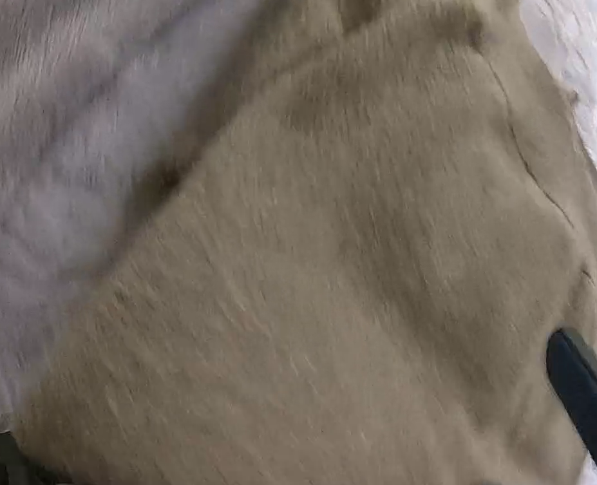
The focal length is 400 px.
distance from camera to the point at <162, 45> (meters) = 0.116
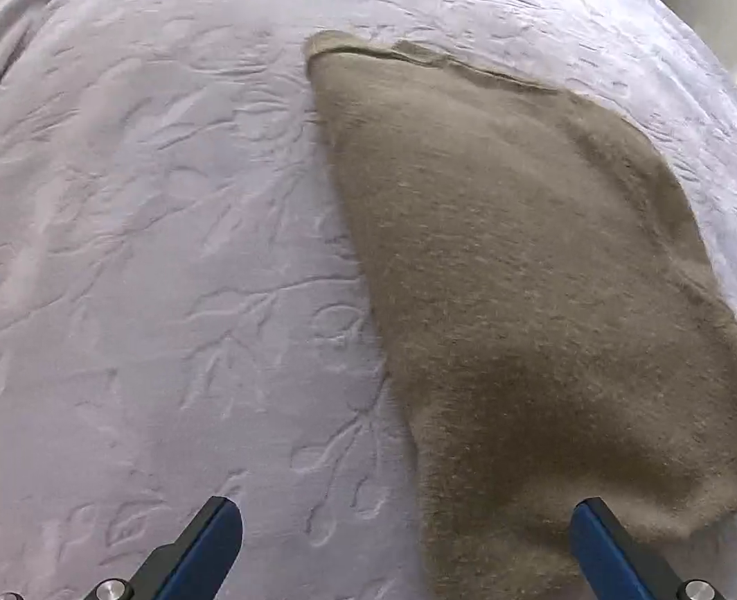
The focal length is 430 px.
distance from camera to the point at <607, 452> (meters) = 0.146
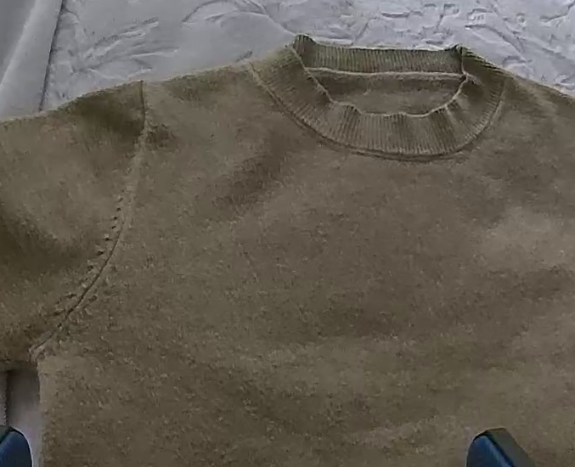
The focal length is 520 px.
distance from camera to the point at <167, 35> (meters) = 0.403
